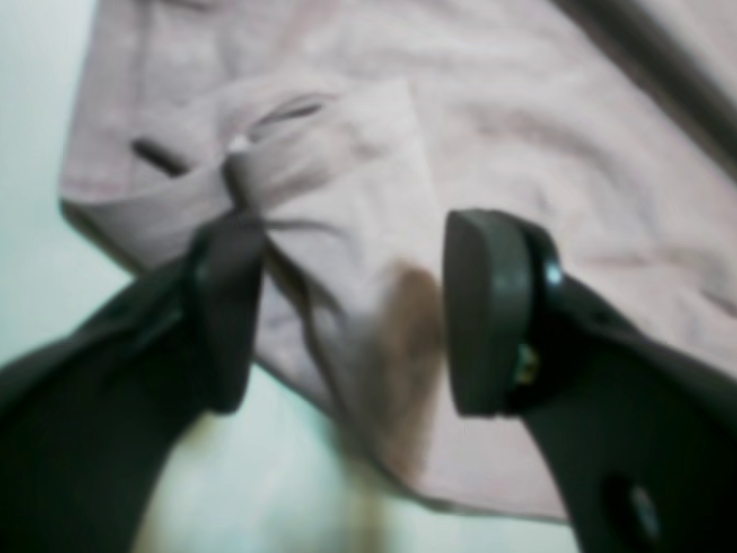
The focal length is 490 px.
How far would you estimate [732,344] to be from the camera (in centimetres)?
21.2

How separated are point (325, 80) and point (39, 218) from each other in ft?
0.27

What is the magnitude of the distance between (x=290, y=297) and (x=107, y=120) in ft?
0.21

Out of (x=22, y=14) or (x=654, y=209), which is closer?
(x=22, y=14)

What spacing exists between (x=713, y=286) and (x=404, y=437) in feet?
0.49

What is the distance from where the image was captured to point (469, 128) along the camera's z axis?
0.524 ft

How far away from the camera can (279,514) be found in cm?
15.2

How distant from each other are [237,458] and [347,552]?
52 mm

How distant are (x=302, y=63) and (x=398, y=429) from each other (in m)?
0.11

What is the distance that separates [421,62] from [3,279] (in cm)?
13.0

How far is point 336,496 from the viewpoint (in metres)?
0.16

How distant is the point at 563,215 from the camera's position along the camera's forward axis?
175 mm

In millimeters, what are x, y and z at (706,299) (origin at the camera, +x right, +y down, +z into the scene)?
(142, 10, 207)

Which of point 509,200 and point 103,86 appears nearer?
point 103,86

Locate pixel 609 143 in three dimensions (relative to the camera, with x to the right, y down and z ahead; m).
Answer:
(0.088, -0.049, 0.178)

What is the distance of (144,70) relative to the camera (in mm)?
124

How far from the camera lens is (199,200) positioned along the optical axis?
11.7 centimetres

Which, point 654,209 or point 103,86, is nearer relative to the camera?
point 103,86

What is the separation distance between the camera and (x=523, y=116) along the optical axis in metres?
0.17

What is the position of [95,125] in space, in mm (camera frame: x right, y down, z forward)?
(-69, -38, 121)

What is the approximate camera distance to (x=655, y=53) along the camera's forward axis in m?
0.18
